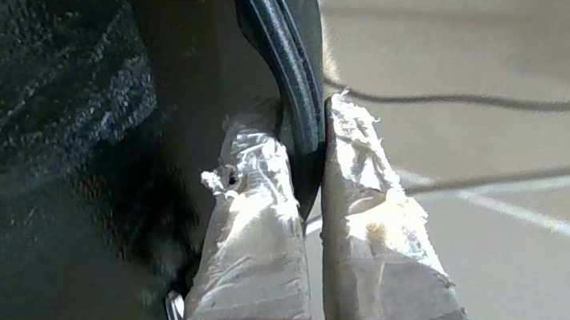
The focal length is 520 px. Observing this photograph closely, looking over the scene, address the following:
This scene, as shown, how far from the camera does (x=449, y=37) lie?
32.9 centimetres

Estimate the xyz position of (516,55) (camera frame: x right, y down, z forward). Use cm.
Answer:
(14.1, -6.4, 32.1)

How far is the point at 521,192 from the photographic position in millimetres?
452

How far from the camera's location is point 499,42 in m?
0.317

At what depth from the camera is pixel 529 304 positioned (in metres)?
0.475

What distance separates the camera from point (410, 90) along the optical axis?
38.9 cm

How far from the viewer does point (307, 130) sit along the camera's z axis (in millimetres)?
112

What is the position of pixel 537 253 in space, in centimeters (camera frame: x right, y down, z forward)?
(23.4, 8.7, 49.5)

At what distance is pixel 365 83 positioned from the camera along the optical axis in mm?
402

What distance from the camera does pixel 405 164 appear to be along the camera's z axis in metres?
0.486

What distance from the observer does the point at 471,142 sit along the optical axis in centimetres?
41.7

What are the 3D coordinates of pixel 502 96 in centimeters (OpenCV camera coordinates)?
(14.7, -4.3, 35.7)
